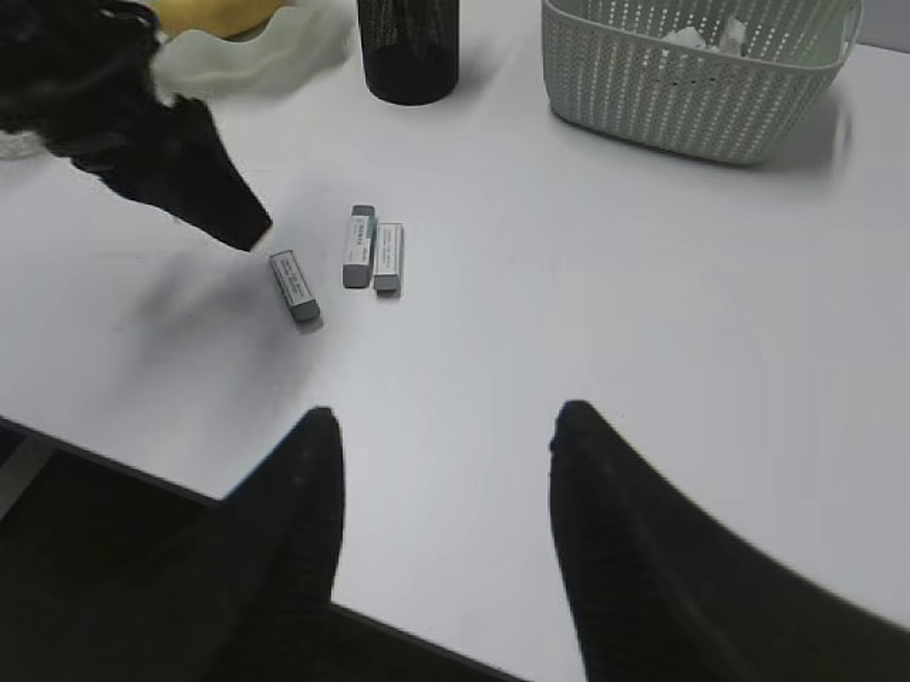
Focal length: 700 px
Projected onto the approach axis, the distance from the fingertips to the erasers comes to 29.2 cm.
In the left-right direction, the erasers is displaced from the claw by 8.9 cm left.
